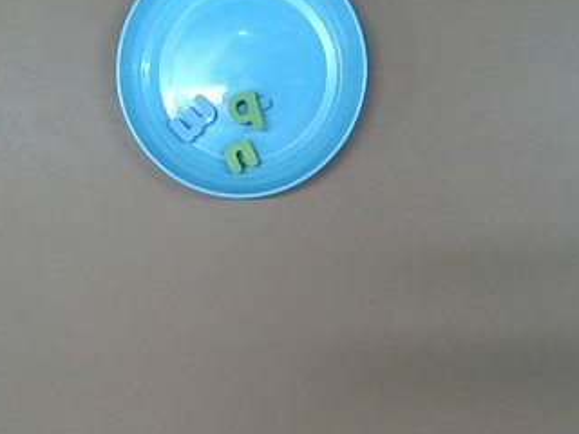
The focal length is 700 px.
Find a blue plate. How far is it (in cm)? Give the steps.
Location: (241, 47)
Endpoints: (118, 69), (366, 69)
Apparent size = 366 - 118 = 248 px
Actual size ≈ 19.8 cm
Distance = focal length * actual size / apparent size = 700 * 19.8 / 248 = 55.9 cm
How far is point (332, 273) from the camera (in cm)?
59.9
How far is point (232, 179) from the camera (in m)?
0.58
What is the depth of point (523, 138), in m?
0.57
